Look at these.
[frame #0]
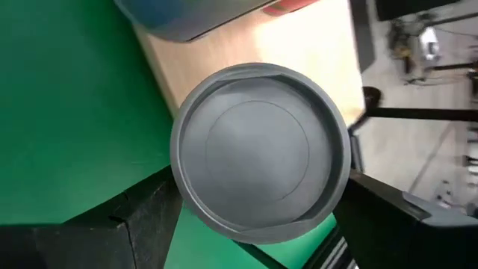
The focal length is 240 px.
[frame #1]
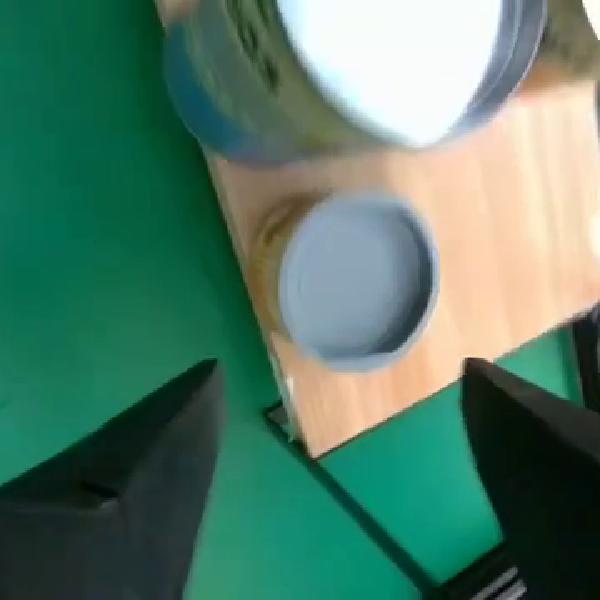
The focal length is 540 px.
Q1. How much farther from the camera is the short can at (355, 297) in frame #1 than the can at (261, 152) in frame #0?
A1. 10.8 cm

